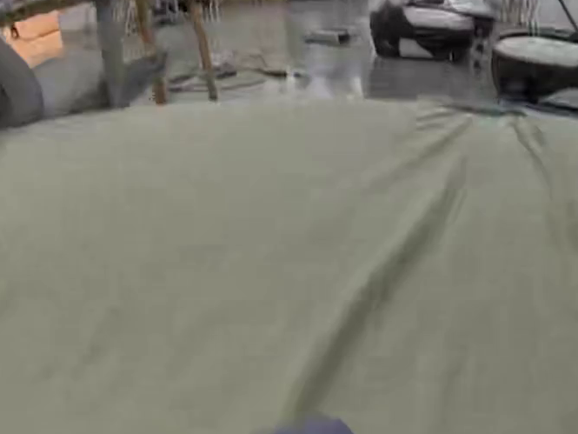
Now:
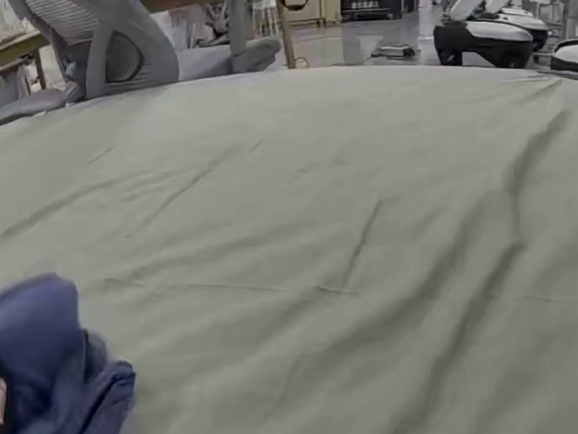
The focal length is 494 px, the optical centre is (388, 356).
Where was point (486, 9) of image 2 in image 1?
out of view
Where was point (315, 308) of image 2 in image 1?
out of view
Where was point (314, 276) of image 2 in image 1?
out of view
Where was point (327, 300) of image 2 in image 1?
out of view
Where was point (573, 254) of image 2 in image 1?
out of view
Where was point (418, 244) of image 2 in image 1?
out of view
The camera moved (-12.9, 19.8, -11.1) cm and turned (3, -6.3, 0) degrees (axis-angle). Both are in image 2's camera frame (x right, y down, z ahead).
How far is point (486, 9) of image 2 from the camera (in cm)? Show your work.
In image 1: out of view, so can't triangulate
Depth by eye ≈ 297.8 cm
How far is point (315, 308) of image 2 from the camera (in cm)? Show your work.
In image 1: out of view, so can't triangulate
Depth by eye ≈ 27.8 cm
